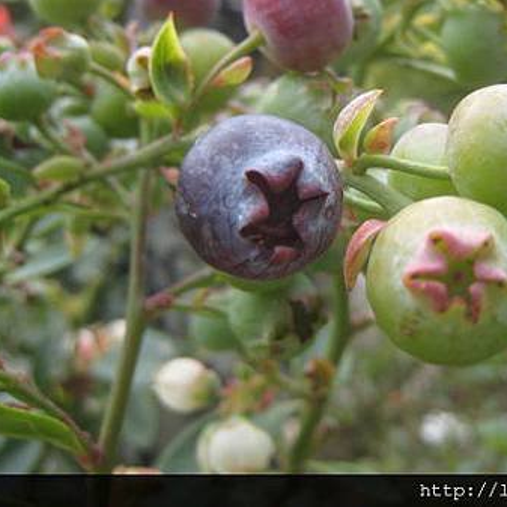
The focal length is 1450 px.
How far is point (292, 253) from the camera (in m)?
0.114
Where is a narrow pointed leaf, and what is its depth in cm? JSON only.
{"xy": [0, 411], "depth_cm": 12.6}
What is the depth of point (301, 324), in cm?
14.4
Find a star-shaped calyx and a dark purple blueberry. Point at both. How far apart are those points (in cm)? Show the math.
Star-shaped calyx: pixel (282, 208), depth ~ 11.4 cm
Dark purple blueberry: pixel (259, 197), depth ~ 11.3 cm
Offset across the image ~ 0.2 cm
Depth offset = 11.4 - 11.3 = 0.1 cm
Total distance = sqrt(offset across the image**2 + depth offset**2) = sqrt(0.2**2 + 0.1**2) = 0.2 cm
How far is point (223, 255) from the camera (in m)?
0.115
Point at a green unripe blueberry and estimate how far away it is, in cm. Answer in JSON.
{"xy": [450, 282], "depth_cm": 10.8}
